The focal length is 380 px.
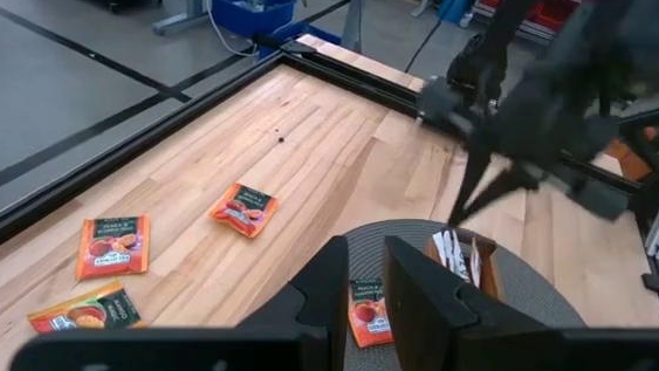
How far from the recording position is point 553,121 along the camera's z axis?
0.289 metres

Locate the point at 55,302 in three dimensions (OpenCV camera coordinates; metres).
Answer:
(-0.255, 0.109, 0.350)

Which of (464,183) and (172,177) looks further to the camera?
(172,177)

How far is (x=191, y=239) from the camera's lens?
1.420ft

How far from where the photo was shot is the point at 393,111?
748mm

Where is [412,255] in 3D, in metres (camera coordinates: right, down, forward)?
(0.020, 0.017, 0.090)

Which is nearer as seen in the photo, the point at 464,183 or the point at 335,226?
the point at 464,183

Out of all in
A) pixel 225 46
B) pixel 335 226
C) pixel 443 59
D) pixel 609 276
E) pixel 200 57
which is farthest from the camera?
pixel 443 59

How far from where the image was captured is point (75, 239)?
1.317 ft

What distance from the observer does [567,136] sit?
0.286 m

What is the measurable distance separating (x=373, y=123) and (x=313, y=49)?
0.829 ft

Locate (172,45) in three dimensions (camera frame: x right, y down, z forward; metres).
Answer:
(-1.045, -0.938, 2.532)

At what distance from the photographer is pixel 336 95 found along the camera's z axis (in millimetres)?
747

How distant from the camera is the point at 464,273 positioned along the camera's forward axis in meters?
0.389

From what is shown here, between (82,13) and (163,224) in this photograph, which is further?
(82,13)

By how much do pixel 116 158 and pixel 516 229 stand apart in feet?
1.867

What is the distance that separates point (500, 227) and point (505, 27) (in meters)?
0.304

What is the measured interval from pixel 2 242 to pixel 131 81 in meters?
2.013

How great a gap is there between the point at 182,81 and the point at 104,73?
0.408 m

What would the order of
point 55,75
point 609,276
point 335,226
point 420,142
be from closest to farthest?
point 335,226 < point 609,276 < point 420,142 < point 55,75

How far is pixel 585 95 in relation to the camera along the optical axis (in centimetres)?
27.9

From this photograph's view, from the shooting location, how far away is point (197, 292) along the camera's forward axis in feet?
1.271

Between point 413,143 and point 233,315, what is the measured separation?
1.451ft
